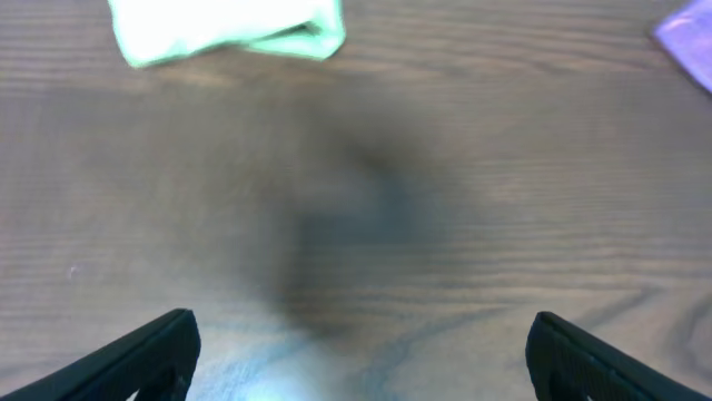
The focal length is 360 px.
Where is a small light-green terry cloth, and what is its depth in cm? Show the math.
Location: (167, 29)
Edges: (116, 33), (345, 33)
Apparent size = 345 − 116 = 229 px
True size ≈ 16.7 cm
Depth = focal length × true size / apparent size = 360 × 16.7 / 229 = 26.3 cm
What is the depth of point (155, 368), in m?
0.077
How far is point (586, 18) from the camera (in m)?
0.325
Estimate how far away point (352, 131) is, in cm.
26.7
